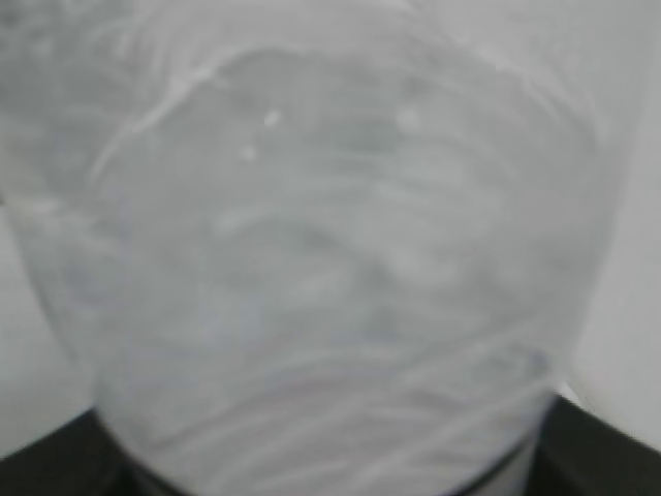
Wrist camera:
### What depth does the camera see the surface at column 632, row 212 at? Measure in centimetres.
The surface at column 632, row 212 sits about 39.2 centimetres away.

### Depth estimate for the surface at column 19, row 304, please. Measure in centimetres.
It's about 33.1 centimetres away.

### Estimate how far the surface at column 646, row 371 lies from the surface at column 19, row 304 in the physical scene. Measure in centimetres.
About 45.3 centimetres, straight-line.

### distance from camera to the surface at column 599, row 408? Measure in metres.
Roughly 0.432 metres.

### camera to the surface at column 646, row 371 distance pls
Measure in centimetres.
Close to 39.4 centimetres.

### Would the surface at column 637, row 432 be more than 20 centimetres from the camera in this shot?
Yep.

